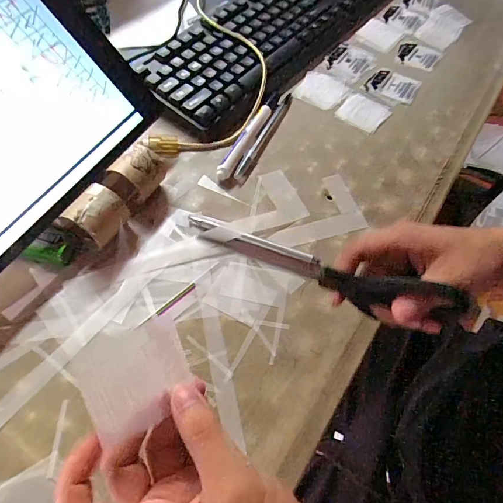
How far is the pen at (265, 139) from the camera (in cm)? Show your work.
Edges: (292, 95), (236, 183)
Physical span parallel to the image plane ≈ 11.7 cm
Span in the image = √((292 − 236)² + (183 − 95)²) = 104 px
Focal length ≈ 360 px
Distance from the camera = focal length × physical span ÷ span in the image = 360 × 11.7 ÷ 104 = 40.5 cm
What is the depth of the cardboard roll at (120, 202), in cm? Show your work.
Edges: (171, 158), (83, 246)
Physical span parallel to the image plane ≈ 11.5 cm
Span in the image = √((171 − 83)² + (246 − 158)²) = 124 px
Distance from the camera = focal length × physical span ÷ span in the image = 360 × 11.5 ÷ 124 = 33.4 cm
